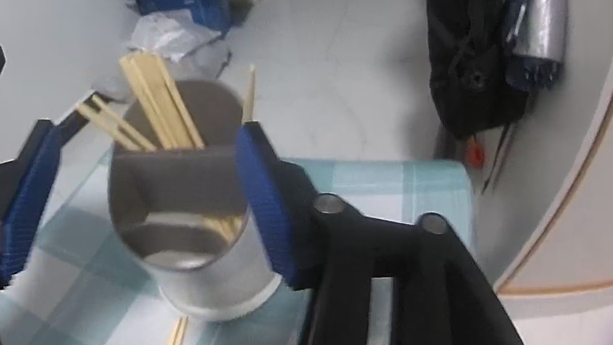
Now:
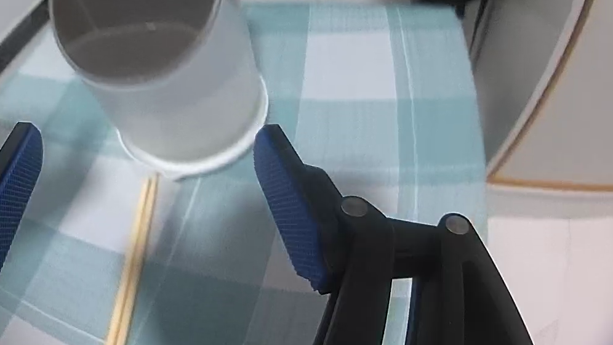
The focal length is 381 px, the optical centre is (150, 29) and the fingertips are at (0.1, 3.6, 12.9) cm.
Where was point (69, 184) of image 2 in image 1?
[112, 315]
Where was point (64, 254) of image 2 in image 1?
out of view
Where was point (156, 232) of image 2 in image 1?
out of view
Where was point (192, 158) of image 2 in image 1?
[217, 305]
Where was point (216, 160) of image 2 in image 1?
[239, 308]
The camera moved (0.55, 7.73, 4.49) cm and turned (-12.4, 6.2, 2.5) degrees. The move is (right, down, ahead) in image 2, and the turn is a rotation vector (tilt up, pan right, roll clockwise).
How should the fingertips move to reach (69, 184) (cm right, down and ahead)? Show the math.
Same point in image 1: (112, 315)
Lens distortion: too large to triangulate
Depth by eye ≈ 27.1 cm
Right of the camera ≈ -6.2 cm
Down from the camera ≈ 11.9 cm
From the fingertips = (right, down, depth) - fingertips = (-6.2, 11.9, 27.1) - (0.1, 3.6, 12.9) = (-6.3, 8.3, 14.2) cm
Between the fingers? no
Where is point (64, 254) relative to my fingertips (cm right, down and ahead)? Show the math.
Same point in image 1: out of view, so can't triangulate
Depth by eye ≈ 22.4 cm
Right of the camera ≈ -5.9 cm
Down from the camera ≈ 15.4 cm
From the fingertips = (right, down, depth) - fingertips = (-5.9, 15.4, 22.4) - (0.1, 3.6, 12.9) = (-6.0, 11.8, 9.5) cm
Between the fingers? no
